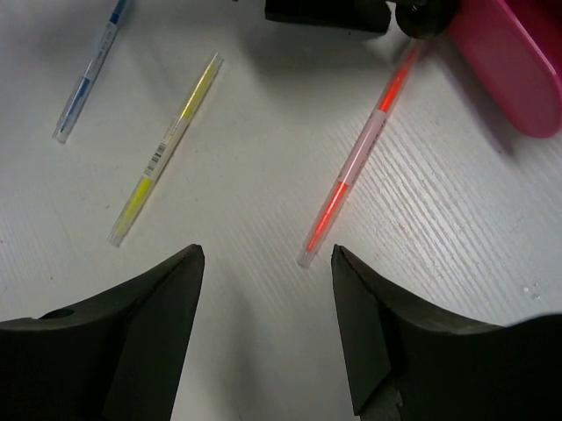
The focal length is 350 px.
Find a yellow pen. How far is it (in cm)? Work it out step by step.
Pixel: (167, 149)
Edge pixels: (112, 243), (218, 55)
Apparent size = √((218 - 112)² + (243 - 55)²) = 216 px
Actual size ≈ 15.5 cm
Depth = focal length · actual size / apparent size = 350 · 15.5 / 216 = 25.1 cm
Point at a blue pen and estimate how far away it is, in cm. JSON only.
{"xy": [86, 74], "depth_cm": 27.3}
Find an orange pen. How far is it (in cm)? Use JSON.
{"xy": [356, 167], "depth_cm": 20.3}
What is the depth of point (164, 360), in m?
0.104
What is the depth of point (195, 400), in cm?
21.4
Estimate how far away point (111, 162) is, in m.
0.256
